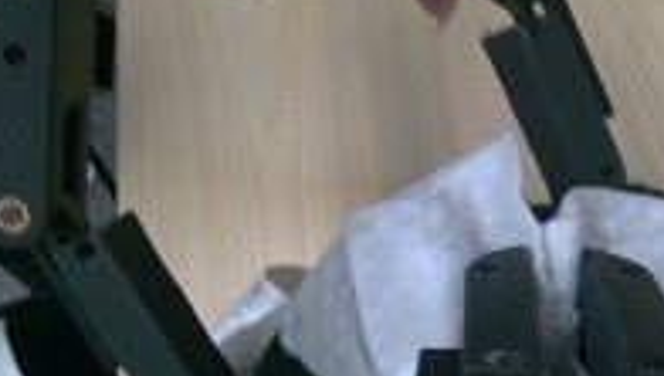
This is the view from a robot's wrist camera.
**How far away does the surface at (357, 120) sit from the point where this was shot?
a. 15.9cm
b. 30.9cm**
b

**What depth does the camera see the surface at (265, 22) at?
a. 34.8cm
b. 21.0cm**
a

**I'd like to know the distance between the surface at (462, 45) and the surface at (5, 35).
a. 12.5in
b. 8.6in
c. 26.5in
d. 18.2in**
b

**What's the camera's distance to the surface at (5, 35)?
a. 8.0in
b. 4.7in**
b

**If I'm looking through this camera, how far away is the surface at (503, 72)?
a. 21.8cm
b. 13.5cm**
b

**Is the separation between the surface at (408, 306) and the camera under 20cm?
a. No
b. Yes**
b

